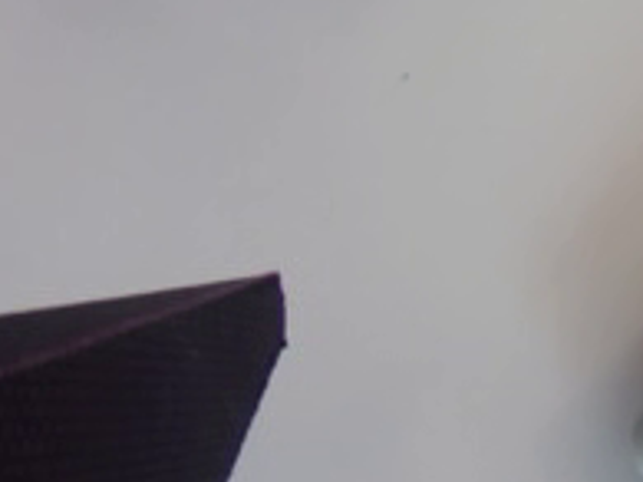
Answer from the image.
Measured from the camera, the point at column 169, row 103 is 0.213 meters away.
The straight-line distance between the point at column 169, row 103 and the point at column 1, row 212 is 0.059 meters.
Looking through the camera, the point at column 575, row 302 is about 0.217 meters away.
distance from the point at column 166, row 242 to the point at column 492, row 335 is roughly 0.095 meters
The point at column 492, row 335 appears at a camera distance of 0.212 meters.
